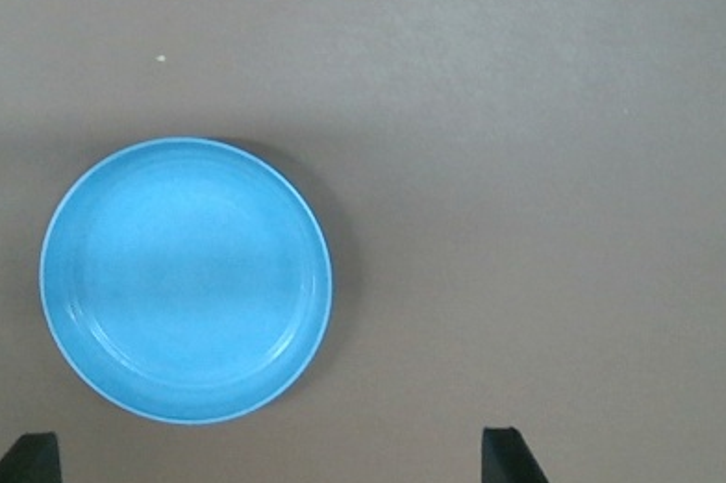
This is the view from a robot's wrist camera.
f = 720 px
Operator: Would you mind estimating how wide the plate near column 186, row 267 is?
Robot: I'd put it at 19.7 cm.
